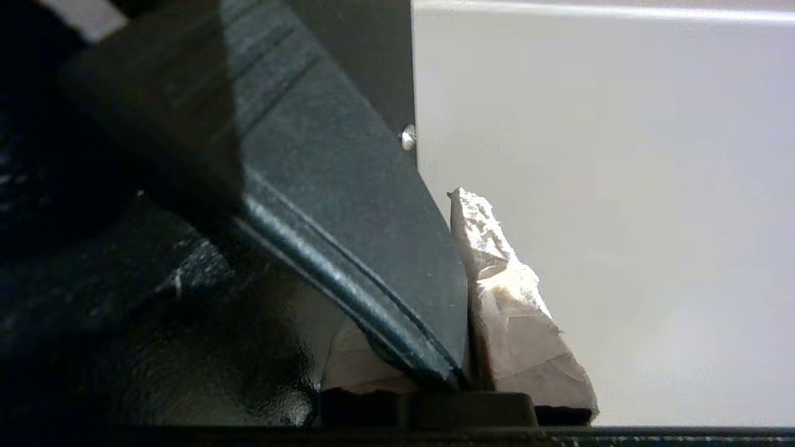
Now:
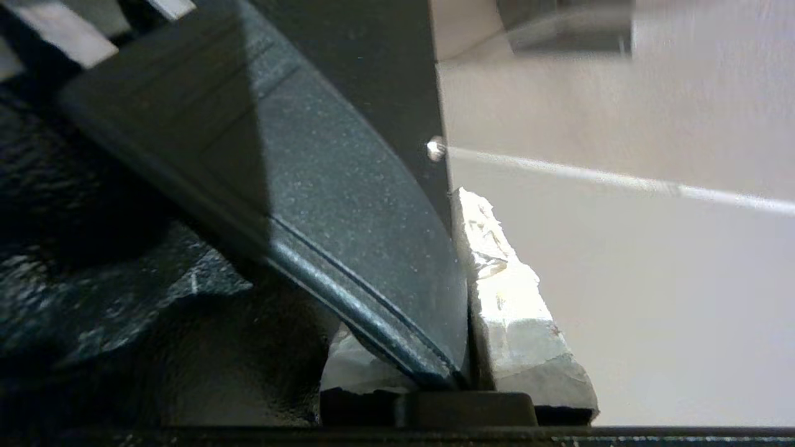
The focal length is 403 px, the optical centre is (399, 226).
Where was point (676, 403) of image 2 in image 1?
out of view
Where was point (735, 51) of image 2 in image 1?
out of view
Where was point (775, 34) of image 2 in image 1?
out of view
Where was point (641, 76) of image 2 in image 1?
out of view
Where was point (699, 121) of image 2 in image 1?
out of view
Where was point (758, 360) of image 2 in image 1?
out of view
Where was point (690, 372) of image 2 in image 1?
out of view
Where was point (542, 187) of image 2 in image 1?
[692, 21]
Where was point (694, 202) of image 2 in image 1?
out of view
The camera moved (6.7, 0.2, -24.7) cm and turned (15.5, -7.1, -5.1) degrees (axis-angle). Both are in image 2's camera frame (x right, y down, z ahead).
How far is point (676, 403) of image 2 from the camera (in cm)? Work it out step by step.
In image 1: out of view, so can't triangulate
Depth ≈ 37.3 cm
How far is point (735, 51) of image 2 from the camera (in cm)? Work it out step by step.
In image 1: out of view, so can't triangulate
Depth ≈ 27.0 cm
